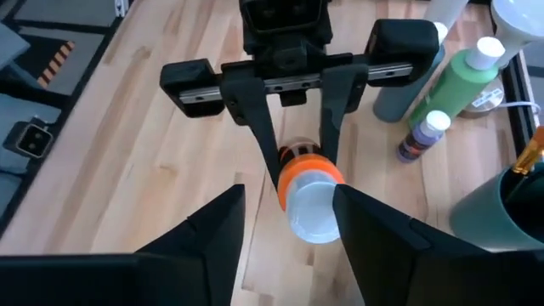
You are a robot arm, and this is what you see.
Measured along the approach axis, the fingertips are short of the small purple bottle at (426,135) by 230 millimeters.
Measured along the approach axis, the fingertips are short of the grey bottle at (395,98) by 296 millimeters.
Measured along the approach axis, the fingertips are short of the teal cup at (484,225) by 149 millimeters.
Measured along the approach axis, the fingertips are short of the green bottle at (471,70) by 220 millimeters.
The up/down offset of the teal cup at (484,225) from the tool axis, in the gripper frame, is 121 millimeters down.
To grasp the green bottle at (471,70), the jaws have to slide right.
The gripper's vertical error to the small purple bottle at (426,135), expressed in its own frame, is 46 millimeters down.
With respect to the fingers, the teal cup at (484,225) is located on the right.
